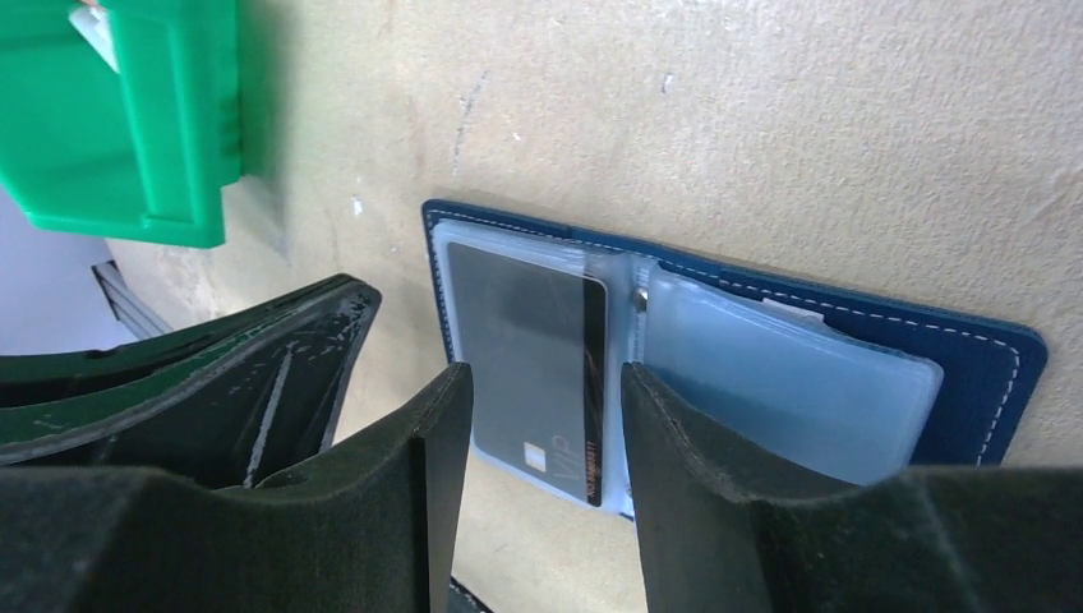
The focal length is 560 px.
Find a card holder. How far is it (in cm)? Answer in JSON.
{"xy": [746, 335], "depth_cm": 12.0}
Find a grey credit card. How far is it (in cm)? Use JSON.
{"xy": [528, 307], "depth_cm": 15.7}
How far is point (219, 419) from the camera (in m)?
0.166
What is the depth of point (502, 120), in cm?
15.0
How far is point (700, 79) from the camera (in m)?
0.113
